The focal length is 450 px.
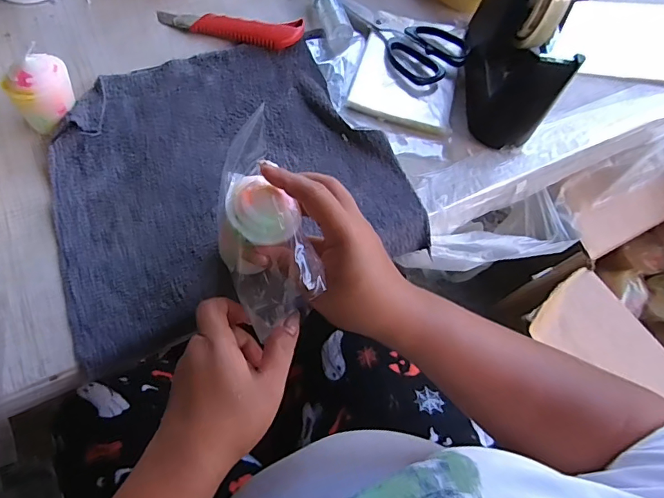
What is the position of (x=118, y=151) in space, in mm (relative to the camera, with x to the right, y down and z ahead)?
(-206, -94, 403)

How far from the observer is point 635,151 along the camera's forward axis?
54.6cm

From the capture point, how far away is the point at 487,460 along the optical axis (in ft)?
0.890

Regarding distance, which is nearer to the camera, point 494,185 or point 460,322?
point 460,322

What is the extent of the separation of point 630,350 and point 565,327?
0.075 m

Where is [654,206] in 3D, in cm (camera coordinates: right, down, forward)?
(36.9, -5.3, 59.4)

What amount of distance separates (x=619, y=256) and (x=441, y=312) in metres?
0.452

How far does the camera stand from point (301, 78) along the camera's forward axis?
1.555 ft

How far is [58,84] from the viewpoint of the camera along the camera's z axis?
37.4cm

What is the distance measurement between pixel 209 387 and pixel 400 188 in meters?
0.254

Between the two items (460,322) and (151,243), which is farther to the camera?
(151,243)

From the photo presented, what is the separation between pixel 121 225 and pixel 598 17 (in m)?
0.624

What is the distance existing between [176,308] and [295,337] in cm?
10.5

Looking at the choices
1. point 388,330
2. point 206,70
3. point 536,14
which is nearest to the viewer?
point 388,330

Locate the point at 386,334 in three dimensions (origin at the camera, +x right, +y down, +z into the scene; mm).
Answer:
(33, 56, 315)

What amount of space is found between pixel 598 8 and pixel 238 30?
44.9 centimetres

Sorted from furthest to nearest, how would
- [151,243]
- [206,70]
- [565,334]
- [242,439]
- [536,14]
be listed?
[565,334], [206,70], [536,14], [151,243], [242,439]

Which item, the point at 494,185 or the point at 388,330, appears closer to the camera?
the point at 388,330

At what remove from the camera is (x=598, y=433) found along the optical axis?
32.1 centimetres

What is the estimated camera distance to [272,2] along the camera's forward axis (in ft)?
1.750

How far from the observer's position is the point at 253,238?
31.5 centimetres

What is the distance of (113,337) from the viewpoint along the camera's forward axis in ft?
1.103

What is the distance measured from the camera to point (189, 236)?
381 millimetres
